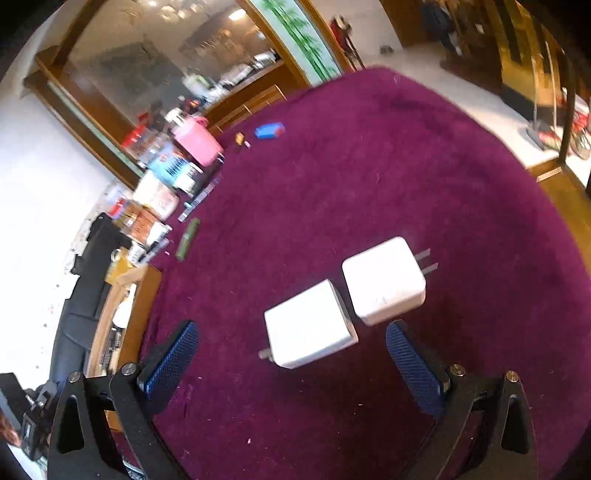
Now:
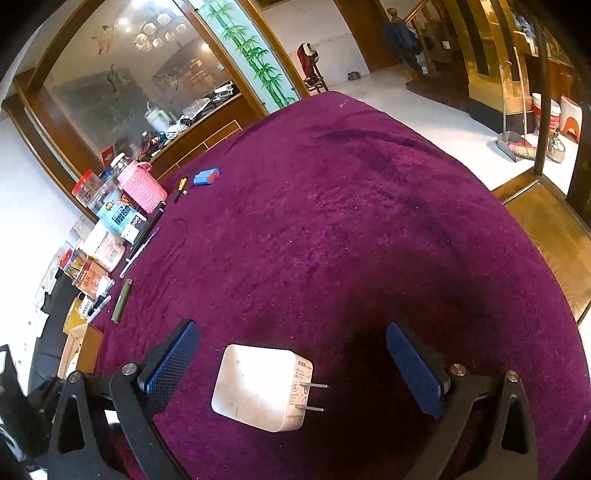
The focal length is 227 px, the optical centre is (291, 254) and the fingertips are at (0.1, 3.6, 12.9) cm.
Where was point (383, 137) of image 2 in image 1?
[440, 112]
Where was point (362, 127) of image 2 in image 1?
[420, 100]
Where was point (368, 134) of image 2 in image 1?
[426, 107]
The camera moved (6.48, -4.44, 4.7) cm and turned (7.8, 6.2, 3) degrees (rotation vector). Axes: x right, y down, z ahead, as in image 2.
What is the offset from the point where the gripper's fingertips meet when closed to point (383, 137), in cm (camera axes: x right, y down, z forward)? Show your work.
In image 1: (440, 112)
Lens distortion: too large to triangulate
Depth by eye: about 21.0 cm
Right of the camera: about 10.1 cm
Down from the camera: about -12.8 cm
Offset = (right, down, depth) - fingertips = (10.1, -12.8, 21.0) - (0.1, 3.6, 12.9) = (10.0, -16.4, 8.1) cm
Is that point where the fingertips would close? no
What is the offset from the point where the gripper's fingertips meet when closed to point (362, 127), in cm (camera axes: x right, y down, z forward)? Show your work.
In image 1: (420, 100)
Lens distortion: too large to triangulate
Depth by eye: about 24.6 cm
Right of the camera: about 9.0 cm
Down from the camera: about -16.1 cm
Offset = (right, down, depth) - fingertips = (9.0, -16.1, 24.6) - (0.1, 3.6, 12.9) = (8.9, -19.7, 11.7) cm
Is that point where the fingertips would close? no
